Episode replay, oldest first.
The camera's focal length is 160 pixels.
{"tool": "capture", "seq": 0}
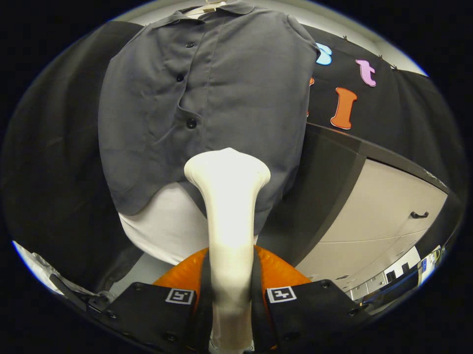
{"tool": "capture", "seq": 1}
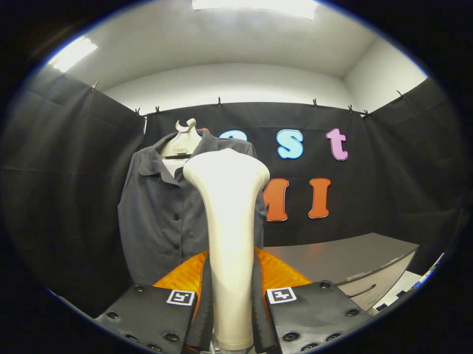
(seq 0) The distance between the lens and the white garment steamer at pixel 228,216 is 0.127 metres.
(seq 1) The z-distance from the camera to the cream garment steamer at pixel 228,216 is 0.124 metres.
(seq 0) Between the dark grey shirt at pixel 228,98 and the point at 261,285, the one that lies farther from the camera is the dark grey shirt at pixel 228,98.
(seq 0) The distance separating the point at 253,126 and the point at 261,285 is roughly 0.262 metres.
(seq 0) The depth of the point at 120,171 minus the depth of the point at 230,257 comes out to 0.178 metres.
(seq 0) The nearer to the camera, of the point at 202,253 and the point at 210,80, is the point at 202,253.
